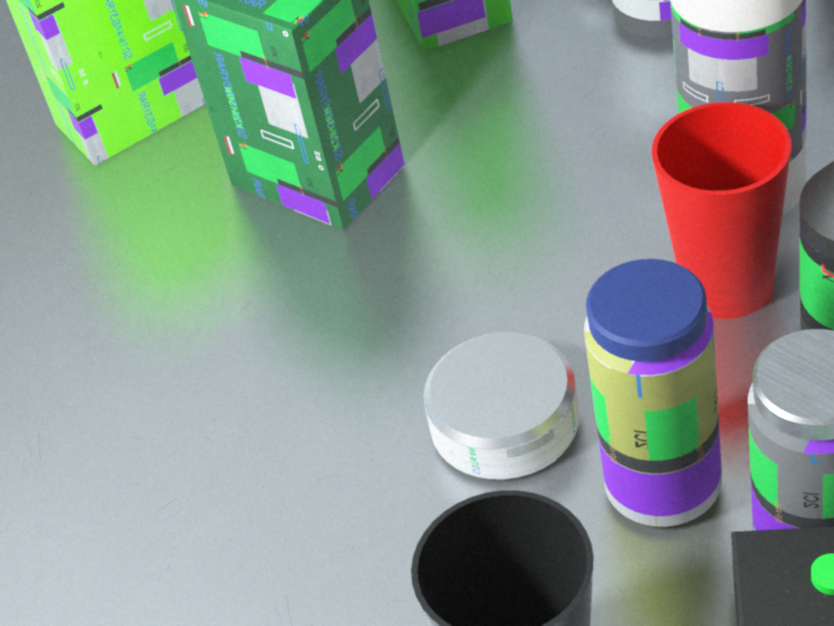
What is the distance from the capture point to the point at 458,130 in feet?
3.94

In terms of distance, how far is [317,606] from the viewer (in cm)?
95.4

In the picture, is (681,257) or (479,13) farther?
(479,13)

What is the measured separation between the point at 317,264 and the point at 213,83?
131 mm

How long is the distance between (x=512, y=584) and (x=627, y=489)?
88 millimetres

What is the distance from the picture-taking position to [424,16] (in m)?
1.24

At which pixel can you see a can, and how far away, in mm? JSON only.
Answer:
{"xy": [502, 405], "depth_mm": 983}

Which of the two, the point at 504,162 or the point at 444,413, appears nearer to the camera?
the point at 444,413

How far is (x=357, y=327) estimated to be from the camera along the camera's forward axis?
1.09 meters

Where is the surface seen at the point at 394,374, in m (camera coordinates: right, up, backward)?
(-0.013, -0.036, -1.059)

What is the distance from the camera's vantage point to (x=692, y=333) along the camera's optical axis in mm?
854

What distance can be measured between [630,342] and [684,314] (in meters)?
0.03

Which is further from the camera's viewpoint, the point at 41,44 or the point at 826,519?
the point at 41,44

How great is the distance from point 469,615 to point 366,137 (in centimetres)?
36.4

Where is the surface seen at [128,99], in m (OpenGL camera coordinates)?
(-0.197, 0.145, -1.220)

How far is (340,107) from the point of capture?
1.10 meters

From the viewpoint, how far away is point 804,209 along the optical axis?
37.77 inches

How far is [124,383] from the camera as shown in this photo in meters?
1.09
